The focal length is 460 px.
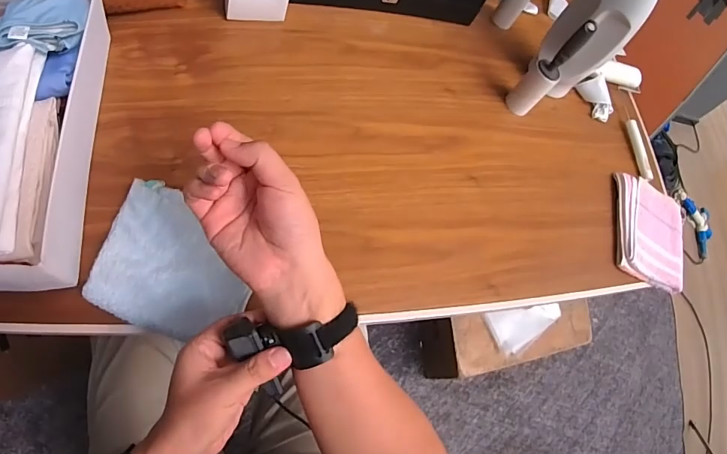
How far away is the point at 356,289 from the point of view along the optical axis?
21.76 inches

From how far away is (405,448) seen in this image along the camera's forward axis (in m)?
0.363

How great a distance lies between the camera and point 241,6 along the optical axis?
0.607 metres

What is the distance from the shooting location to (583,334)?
1.297 meters

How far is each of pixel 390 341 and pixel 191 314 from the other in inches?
36.19

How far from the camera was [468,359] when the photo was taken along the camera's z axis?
1.141m

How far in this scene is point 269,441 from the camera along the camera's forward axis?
613 millimetres

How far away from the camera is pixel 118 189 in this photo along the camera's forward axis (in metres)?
0.498

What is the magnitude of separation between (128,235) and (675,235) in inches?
36.36

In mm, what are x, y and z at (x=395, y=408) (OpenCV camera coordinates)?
(30, 152, 368)

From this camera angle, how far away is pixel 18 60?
1.220ft

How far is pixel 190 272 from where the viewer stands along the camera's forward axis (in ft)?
1.570

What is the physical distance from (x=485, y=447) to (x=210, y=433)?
4.082ft

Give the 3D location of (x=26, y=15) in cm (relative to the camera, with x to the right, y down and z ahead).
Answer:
(-39.5, -26.7, 40.5)

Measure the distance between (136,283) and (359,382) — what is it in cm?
27.0

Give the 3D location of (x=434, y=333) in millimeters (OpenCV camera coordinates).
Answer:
(201, 291, 1245)

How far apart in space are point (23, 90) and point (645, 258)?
36.81 inches

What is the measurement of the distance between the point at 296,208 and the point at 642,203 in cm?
69.3
